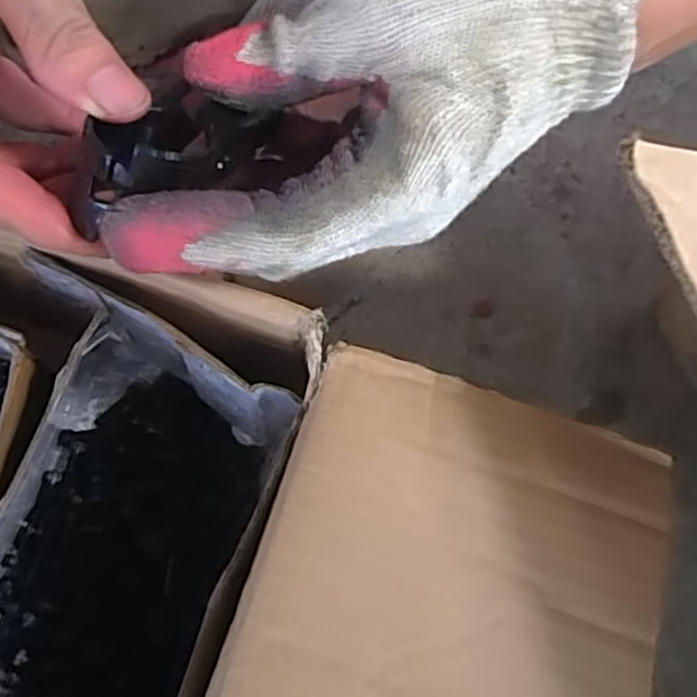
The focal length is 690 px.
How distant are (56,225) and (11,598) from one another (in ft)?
0.788

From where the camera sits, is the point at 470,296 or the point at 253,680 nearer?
the point at 253,680

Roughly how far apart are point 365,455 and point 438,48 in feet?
0.468

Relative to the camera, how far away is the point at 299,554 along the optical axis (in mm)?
246

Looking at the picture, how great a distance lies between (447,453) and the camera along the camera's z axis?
0.867 feet

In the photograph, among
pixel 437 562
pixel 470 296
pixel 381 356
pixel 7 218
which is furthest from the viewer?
pixel 470 296

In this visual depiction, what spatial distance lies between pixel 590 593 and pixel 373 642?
0.252 ft

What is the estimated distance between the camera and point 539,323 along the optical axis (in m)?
0.440

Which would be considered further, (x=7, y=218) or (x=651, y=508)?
(x=651, y=508)

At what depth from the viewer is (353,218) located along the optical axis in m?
0.186

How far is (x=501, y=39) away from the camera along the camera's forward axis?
0.190m

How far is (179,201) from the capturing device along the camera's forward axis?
17.6cm

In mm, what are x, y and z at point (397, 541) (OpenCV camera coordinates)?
(16, 67, 251)

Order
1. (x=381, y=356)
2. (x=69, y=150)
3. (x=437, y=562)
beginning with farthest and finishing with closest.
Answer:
(x=381, y=356)
(x=437, y=562)
(x=69, y=150)

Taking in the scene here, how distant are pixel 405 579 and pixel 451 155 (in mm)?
143

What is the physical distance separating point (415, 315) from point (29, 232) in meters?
0.288

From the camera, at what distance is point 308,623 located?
0.240 meters

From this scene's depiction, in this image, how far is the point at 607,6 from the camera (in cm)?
19.6

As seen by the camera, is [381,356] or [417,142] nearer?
[417,142]

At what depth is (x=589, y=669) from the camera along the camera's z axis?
245mm

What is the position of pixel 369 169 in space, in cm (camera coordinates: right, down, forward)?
(0.6, -4.9, 18.7)

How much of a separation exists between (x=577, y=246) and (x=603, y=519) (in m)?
0.245

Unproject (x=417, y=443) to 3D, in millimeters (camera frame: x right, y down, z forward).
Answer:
(25, 35, 265)
